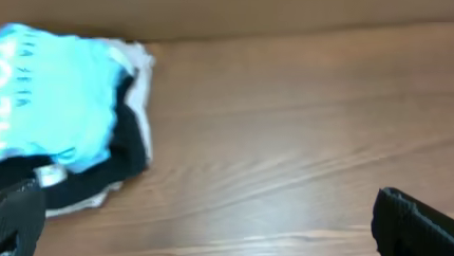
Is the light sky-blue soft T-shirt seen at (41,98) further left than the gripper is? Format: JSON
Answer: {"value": true}
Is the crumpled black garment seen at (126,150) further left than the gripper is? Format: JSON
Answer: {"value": true}
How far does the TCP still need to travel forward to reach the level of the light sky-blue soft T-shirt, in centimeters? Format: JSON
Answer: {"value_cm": 28.8}
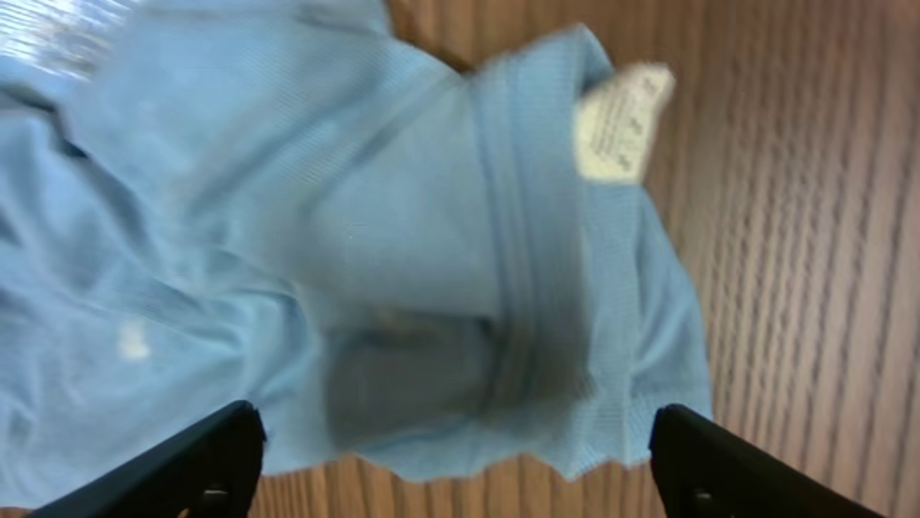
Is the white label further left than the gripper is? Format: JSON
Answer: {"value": false}
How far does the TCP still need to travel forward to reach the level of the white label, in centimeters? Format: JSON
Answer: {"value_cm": 4.5}
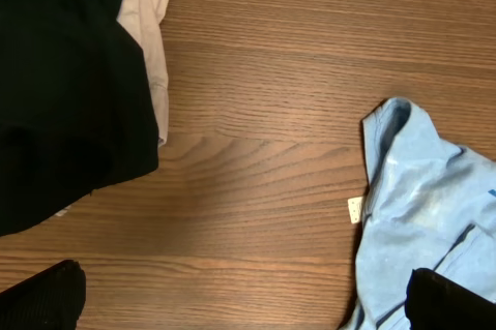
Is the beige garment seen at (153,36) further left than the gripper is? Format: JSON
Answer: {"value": true}
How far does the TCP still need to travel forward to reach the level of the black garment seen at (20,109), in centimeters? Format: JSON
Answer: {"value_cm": 9.9}
